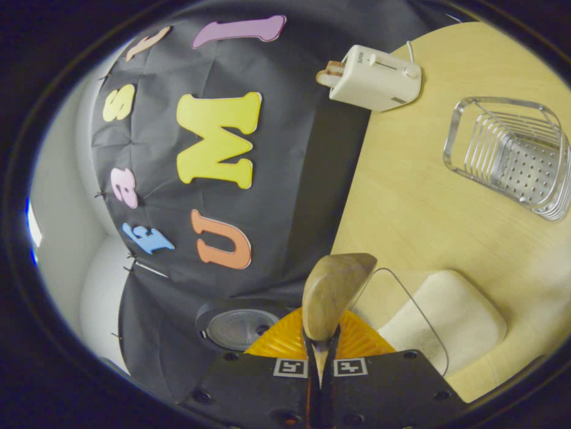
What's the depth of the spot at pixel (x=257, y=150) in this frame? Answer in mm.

630

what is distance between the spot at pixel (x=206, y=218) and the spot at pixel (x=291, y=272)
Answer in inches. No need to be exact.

20

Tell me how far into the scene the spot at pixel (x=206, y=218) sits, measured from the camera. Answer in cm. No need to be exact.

83

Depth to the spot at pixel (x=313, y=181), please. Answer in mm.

689

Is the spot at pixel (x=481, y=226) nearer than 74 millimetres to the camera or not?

nope

